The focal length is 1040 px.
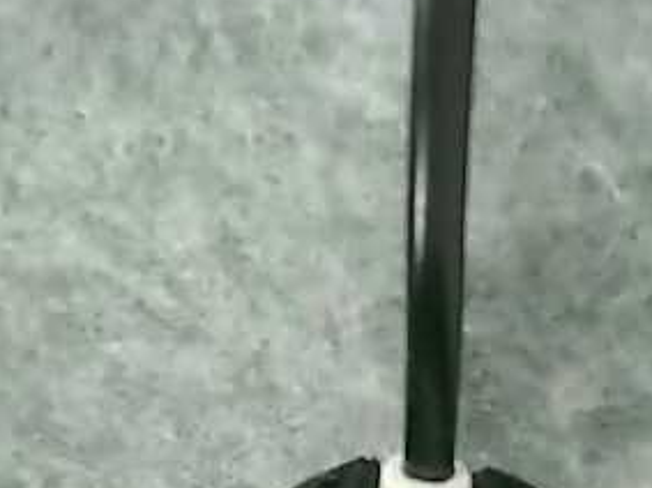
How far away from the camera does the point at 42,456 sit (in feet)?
0.495

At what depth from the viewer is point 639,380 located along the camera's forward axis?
131 millimetres

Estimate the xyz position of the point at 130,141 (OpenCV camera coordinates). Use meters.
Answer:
(-0.024, -0.013, 0.137)

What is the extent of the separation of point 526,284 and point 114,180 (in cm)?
5.4

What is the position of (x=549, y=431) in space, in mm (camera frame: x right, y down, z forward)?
(30, 25, 136)

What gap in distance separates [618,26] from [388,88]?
28 mm

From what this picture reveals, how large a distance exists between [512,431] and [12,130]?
0.245 ft

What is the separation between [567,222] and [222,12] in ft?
0.160

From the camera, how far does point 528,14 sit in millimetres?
123

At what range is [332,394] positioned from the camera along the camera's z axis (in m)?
0.141

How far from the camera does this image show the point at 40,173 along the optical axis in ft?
0.460

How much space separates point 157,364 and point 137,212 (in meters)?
0.021

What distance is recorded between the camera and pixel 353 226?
0.134 metres

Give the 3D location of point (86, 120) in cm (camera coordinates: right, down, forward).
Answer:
(-2.9, -1.5, 13.7)

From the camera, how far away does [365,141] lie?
0.131 metres

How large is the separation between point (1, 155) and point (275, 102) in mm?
36

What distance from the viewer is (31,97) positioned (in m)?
0.138

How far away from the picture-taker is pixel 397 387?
138 millimetres
